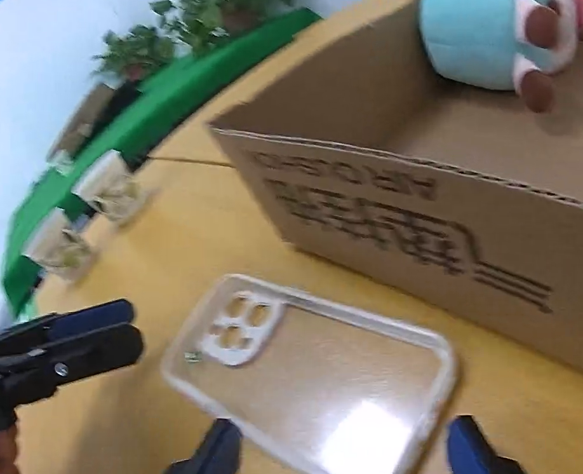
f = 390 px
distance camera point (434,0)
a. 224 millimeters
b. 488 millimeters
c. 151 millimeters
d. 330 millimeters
a
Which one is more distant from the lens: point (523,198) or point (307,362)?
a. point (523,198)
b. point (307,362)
b
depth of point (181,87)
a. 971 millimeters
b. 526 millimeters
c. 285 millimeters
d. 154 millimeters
a
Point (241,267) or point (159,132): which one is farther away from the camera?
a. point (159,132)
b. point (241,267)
a
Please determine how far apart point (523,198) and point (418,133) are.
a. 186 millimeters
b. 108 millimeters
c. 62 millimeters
a
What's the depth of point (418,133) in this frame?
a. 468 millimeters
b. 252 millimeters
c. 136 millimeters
b
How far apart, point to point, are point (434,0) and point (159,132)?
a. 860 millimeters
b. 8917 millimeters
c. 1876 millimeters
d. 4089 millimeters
a
